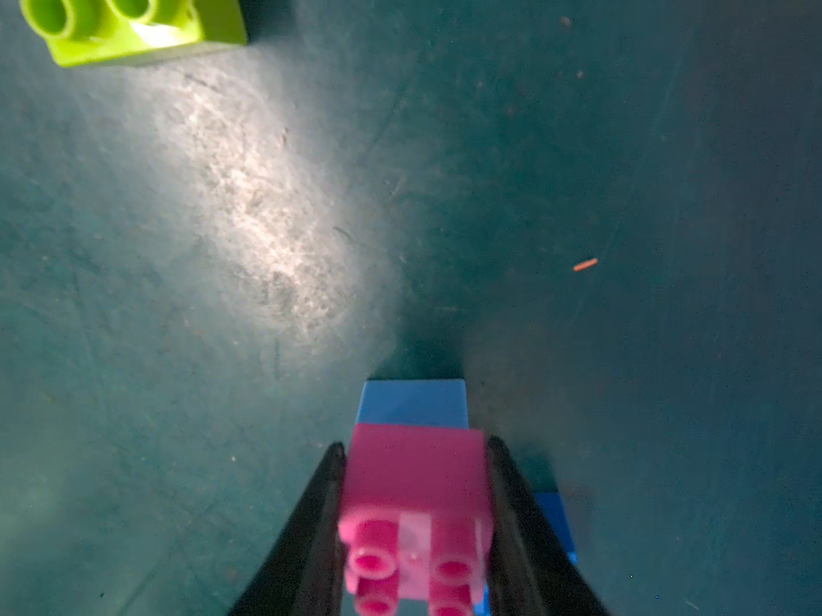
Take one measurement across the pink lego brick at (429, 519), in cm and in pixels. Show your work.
Real span ≈ 3.1 cm
Opposite edges: (339, 519), (493, 519)
Span in pixels = 493 − 339 = 154 px
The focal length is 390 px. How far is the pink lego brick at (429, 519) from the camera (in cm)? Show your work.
Distance = focal length × real span ÷ span in pixels = 390 × 3.1 ÷ 154 = 7.9 cm
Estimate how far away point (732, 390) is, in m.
0.116
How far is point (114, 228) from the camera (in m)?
0.110
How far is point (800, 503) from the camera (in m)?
0.130
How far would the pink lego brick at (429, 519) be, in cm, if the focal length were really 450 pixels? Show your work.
Distance = focal length × real span ÷ span in pixels = 450 × 3.1 ÷ 154 = 9.1 cm
